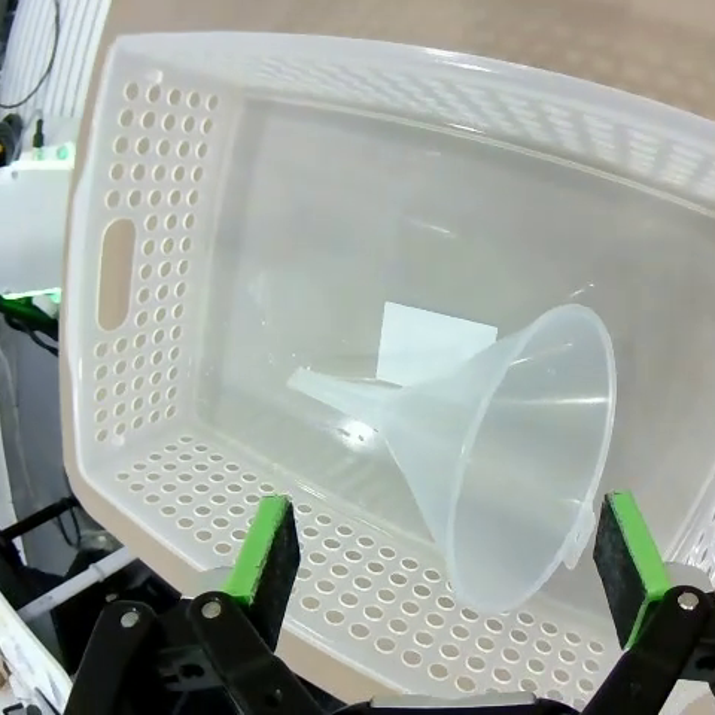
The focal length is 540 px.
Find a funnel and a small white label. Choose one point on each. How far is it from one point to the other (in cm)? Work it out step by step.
Funnel: pixel (496, 443), depth ≈ 22.6 cm
Small white label: pixel (423, 343), depth ≈ 22.8 cm
Offset in the image plane ≈ 5.2 cm
Depth offset = 22.8 - 22.6 = 0.2 cm
Distance = √(offset in the image plane² + depth offset²) = √(5.2² + 0.2²) = 5.2 cm
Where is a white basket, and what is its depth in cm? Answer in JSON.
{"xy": [262, 167], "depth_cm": 23.8}
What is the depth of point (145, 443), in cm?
26.7
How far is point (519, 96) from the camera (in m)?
0.13
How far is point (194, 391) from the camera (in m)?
0.29
